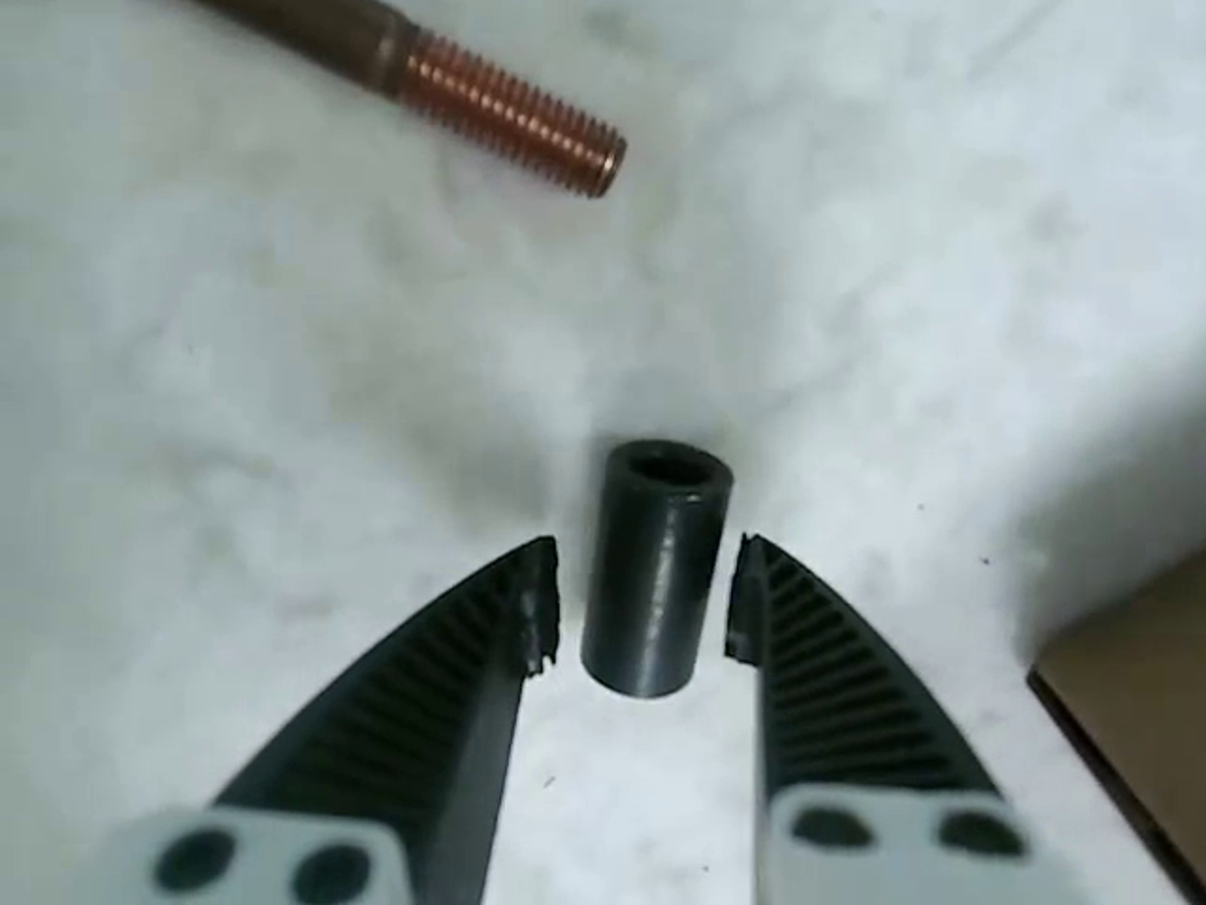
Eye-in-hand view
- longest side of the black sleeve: 3.9 centimeters
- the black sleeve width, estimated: 1.7 centimeters
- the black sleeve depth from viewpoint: 12.1 centimeters
